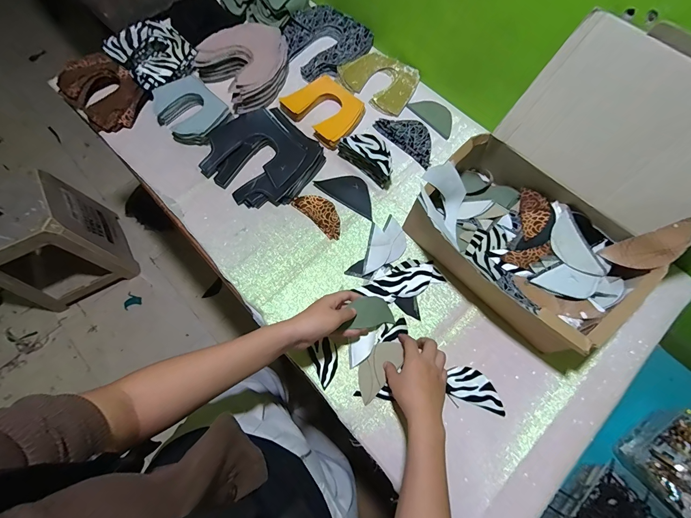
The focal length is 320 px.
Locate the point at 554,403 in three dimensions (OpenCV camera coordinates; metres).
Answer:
(0.316, 0.220, 0.495)

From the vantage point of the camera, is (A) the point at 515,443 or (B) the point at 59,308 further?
(B) the point at 59,308

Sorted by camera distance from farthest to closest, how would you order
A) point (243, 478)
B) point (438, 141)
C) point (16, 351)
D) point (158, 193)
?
point (16, 351), point (438, 141), point (158, 193), point (243, 478)

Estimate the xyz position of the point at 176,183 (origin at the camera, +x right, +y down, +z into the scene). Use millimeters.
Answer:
(-326, -144, 610)

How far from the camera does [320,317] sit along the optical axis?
1.427 feet

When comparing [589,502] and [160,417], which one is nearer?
[160,417]

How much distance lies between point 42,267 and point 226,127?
1132 mm

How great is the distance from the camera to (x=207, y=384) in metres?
0.36

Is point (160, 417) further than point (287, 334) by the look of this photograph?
No

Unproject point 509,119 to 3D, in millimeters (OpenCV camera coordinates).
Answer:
(263, -225, 526)

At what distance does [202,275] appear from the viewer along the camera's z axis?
127.2 cm

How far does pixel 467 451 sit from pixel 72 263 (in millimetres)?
1508

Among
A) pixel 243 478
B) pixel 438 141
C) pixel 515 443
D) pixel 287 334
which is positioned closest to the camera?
pixel 243 478

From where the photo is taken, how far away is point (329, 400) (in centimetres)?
49.2

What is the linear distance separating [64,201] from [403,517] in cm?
126.8

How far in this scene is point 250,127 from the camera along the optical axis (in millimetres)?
633

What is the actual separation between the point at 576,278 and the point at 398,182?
34.0 centimetres

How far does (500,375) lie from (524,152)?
1.194ft

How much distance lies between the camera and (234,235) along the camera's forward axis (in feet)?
1.92

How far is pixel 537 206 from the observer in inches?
21.75

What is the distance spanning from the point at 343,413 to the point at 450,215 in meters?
0.37

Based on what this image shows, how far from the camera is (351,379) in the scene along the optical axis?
1.663 ft

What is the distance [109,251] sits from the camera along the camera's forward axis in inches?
44.29
